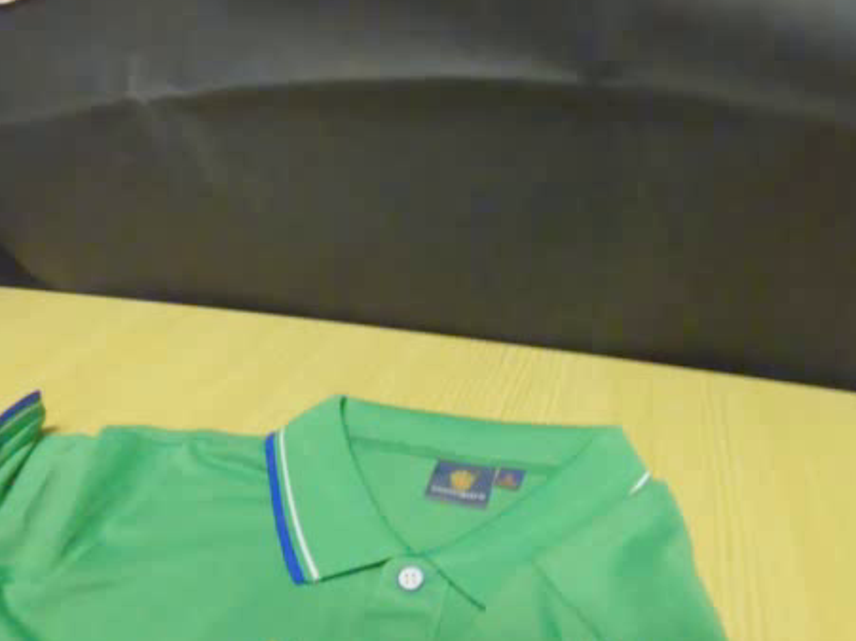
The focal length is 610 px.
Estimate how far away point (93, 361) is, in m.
0.346
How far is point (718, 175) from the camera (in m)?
0.292
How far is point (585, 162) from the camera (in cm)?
30.9
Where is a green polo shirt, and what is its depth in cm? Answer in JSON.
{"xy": [435, 547], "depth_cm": 23.6}
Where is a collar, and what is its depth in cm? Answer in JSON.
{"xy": [327, 514], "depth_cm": 24.2}
